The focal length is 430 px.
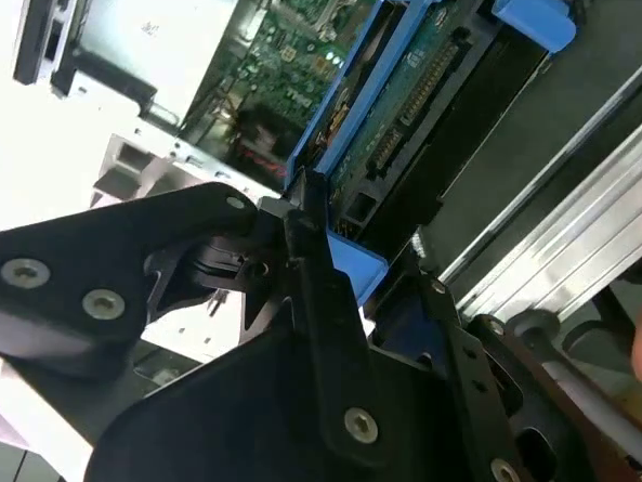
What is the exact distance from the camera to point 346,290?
91 mm

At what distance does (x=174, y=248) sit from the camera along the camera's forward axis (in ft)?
0.294

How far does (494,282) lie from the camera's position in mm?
573

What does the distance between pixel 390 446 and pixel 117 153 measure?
444 millimetres

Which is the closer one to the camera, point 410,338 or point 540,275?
point 410,338

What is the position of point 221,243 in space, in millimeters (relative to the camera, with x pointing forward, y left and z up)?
(104, 24, -1)

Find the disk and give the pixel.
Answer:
(411, 85)

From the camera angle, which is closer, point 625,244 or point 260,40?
point 260,40

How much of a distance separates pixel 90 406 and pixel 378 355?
52 millimetres

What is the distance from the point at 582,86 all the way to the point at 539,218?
108 mm

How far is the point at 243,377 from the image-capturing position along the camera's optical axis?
7.1 centimetres

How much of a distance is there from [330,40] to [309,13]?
30 mm

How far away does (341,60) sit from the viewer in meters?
0.404

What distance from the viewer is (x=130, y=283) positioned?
0.073 m

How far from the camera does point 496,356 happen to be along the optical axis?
4.36 inches

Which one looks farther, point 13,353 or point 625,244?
point 625,244

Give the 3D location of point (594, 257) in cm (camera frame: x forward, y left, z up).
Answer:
(54.8, -35.3, -2.1)

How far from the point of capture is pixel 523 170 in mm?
329
